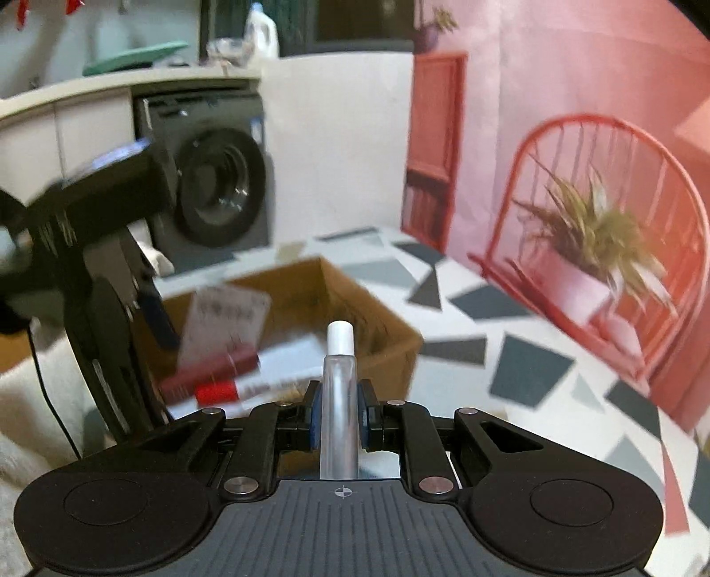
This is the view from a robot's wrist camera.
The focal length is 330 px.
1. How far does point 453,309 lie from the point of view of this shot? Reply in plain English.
45.6 centimetres or so.
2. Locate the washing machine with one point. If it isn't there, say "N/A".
218,182
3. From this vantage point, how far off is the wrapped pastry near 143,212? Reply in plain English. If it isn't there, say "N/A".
N/A
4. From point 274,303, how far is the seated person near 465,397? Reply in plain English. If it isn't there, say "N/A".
N/A
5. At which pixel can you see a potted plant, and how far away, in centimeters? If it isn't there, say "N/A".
595,249, 40.4 centimetres
